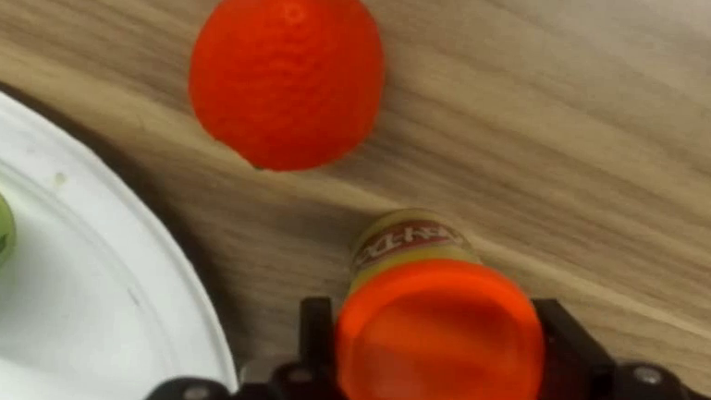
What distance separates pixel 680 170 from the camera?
200 millimetres

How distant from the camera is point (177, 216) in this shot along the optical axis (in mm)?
198

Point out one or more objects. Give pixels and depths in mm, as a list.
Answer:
- white plate (111, 308): 206 mm
- orange plushie (287, 76): 141 mm

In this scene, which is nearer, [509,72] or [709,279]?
[509,72]

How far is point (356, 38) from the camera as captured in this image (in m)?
0.146

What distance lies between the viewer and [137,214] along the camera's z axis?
176 millimetres

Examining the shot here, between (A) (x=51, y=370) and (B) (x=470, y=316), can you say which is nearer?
(B) (x=470, y=316)

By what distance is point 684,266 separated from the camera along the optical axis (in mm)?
211

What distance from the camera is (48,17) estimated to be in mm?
177

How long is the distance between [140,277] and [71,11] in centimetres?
7.3

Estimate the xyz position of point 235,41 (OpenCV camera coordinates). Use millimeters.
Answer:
(-25, -33, 141)

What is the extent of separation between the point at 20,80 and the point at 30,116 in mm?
21

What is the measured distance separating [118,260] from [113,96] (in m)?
0.045

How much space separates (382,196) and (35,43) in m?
0.104

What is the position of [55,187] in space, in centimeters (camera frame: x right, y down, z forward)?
(-7.8, -0.3, 17.2)

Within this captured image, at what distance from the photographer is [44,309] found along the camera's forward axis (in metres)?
0.206

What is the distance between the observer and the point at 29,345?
0.210 m

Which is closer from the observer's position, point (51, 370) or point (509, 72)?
point (509, 72)
